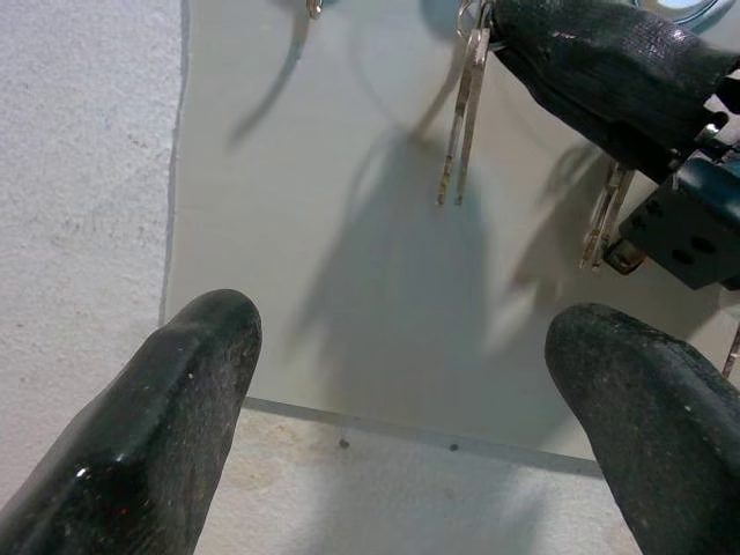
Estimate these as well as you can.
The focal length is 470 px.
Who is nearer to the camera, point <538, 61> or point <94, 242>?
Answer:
point <538, 61>
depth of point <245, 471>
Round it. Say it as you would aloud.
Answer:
twenty-four centimetres
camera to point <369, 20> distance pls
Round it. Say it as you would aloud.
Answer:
eighteen centimetres
